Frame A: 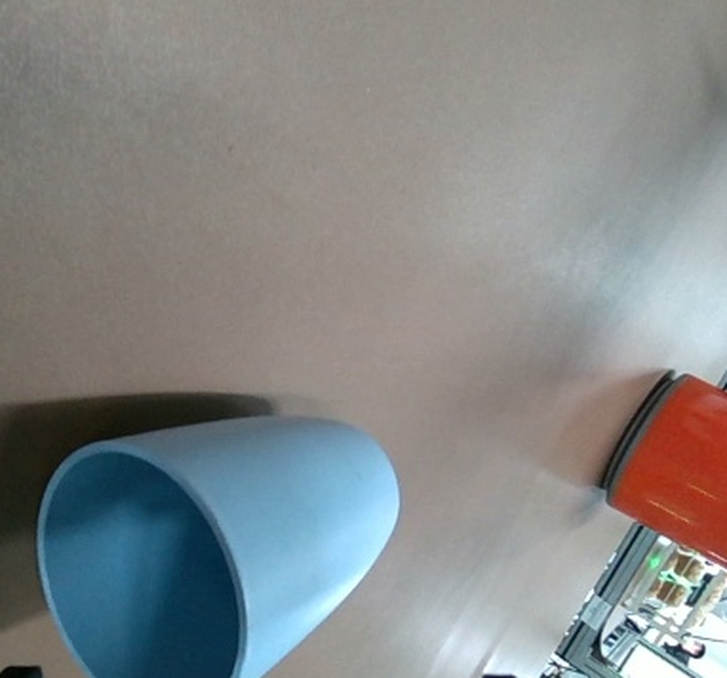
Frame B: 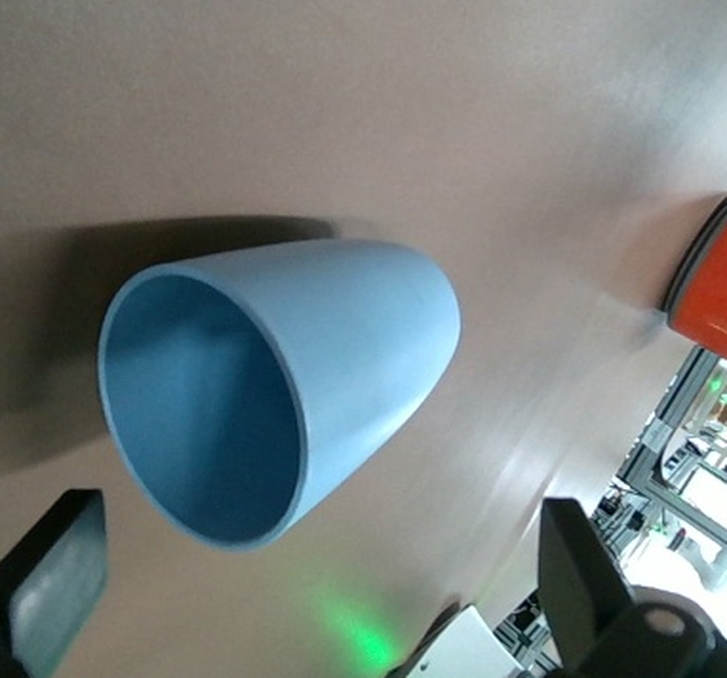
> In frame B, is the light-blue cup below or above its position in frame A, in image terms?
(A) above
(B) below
A
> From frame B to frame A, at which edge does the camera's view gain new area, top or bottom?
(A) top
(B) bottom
A
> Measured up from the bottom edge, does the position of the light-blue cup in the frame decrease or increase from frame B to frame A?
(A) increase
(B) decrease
B
